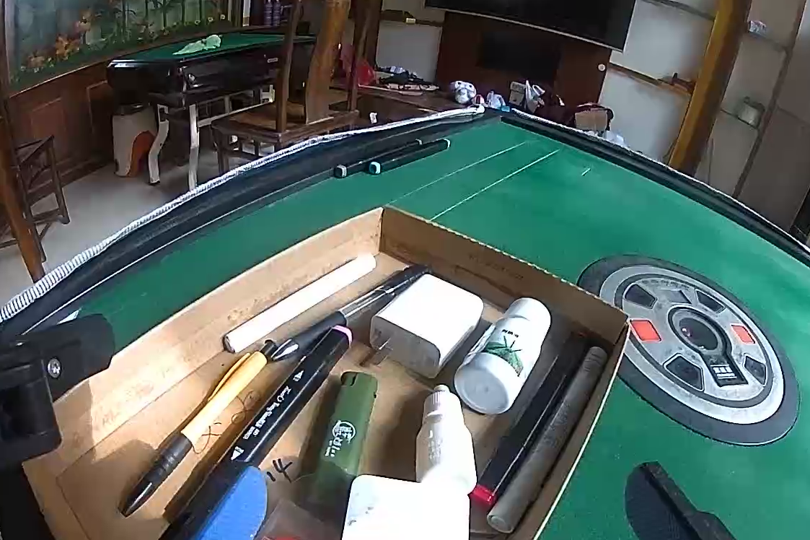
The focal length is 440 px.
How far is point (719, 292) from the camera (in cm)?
40.4
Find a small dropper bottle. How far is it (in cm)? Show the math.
Pixel: (446, 439)
Opposite edges: (417, 439), (471, 439)
Span in the image = 471 - 417 = 54 px
Actual span: about 2.5 cm
Depth = focal length * actual span / span in the image = 440 * 2.5 / 54 = 20.4 cm
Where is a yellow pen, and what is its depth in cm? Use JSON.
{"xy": [211, 406], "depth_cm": 20.6}
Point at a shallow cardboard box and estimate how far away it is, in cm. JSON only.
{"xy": [507, 266], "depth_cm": 30.0}
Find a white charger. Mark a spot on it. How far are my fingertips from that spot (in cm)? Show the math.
Where the fingertips would meet: at (450, 458), depth: about 12.9 cm
White charger: at (428, 323), depth: about 24.9 cm
Forward = object depth - fingertip depth = 24.9 - 12.9 = 12.0 cm
Right of the fingertips: about -1.1 cm
Down from the fingertips: about -4.4 cm
Distance = sqrt(forward^2 + right^2 + down^2) = sqrt(12.0^2 + (-1.1)^2 + (-4.4)^2) = 12.8 cm
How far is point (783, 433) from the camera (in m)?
0.267
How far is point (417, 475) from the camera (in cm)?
18.8
